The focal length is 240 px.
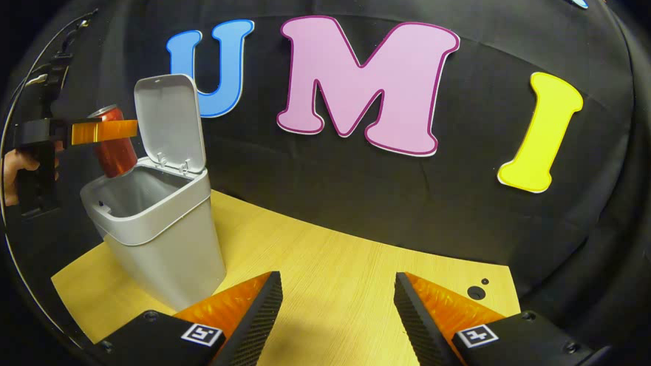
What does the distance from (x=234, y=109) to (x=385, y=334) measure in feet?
2.29

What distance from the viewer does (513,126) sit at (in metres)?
0.35

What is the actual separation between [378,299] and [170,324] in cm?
49.9

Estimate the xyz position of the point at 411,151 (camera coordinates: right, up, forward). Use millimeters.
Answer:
(175, 72, 460)

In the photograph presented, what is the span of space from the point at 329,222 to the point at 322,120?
0.34 m

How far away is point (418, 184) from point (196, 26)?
76.2cm

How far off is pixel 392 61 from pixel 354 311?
0.58 metres

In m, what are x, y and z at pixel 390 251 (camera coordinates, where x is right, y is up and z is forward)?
(0.180, -0.215, 0.619)

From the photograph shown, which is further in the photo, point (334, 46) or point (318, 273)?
point (318, 273)

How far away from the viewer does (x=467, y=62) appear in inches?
12.82

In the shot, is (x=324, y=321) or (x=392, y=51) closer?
(x=392, y=51)

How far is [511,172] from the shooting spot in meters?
0.39

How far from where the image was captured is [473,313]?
0.08m

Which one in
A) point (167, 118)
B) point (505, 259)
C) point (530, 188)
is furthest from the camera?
point (505, 259)

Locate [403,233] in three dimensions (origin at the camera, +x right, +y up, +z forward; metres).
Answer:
(0.208, -0.152, 0.595)

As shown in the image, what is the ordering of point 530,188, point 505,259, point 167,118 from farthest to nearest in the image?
point 505,259 → point 530,188 → point 167,118

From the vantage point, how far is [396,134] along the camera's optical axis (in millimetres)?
451

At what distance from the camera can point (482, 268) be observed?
531 millimetres

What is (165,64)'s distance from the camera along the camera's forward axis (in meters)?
0.54

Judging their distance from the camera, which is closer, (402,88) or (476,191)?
(402,88)

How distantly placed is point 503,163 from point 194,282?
67.9 cm

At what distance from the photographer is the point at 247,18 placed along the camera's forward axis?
415 mm

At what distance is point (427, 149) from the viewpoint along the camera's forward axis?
444 millimetres
